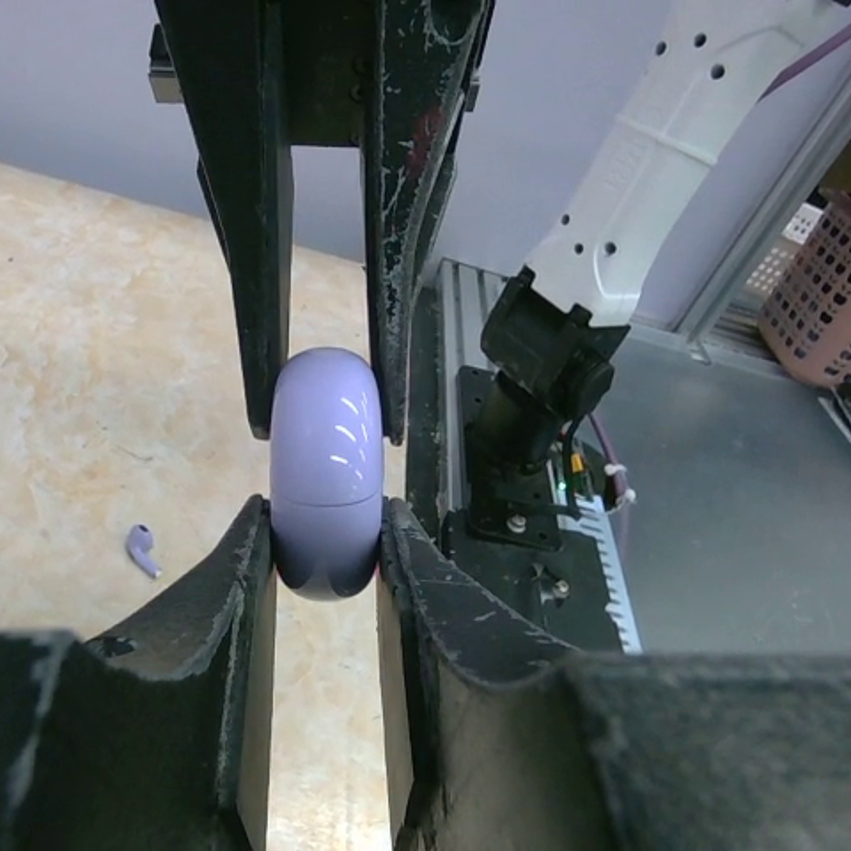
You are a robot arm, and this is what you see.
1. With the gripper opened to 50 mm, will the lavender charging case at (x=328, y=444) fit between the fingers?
Yes.
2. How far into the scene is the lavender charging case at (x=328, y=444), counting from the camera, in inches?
About 4.7 in from the camera.
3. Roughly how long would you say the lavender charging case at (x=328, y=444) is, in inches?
I make the lavender charging case at (x=328, y=444) about 1.8 in.
